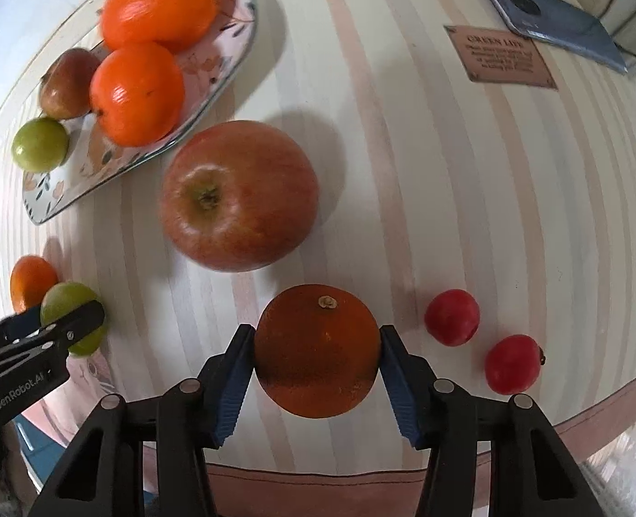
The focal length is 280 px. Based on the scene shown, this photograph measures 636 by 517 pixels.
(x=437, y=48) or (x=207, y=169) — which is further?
(x=437, y=48)

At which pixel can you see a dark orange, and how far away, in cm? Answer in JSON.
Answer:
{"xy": [318, 359], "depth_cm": 9.0}

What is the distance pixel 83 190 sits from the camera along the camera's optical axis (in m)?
0.140

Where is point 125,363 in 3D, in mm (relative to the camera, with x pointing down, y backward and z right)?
(78, -165, -144)

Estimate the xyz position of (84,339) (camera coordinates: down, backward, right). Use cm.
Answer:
(5.2, -13.1, -15.1)

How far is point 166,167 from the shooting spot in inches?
5.97

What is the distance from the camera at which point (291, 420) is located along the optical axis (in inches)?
5.70

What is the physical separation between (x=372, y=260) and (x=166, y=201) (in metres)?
0.094

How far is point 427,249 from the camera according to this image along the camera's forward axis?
130 millimetres

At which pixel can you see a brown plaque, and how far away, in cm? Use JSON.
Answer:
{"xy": [500, 58], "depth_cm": 11.5}

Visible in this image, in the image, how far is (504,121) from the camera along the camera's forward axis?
11.9 cm

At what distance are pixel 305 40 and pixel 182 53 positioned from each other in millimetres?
87

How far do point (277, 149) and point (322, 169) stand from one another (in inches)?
1.92

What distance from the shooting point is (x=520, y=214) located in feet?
0.395

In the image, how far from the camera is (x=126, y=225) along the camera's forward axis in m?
0.159

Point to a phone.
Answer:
(550,21)

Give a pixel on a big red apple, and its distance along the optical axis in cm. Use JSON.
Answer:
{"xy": [239, 195], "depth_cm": 8.4}

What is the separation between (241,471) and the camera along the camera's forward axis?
15.3 cm

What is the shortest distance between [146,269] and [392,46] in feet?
0.667

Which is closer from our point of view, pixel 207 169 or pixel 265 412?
pixel 207 169

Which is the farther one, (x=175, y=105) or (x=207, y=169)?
(x=175, y=105)
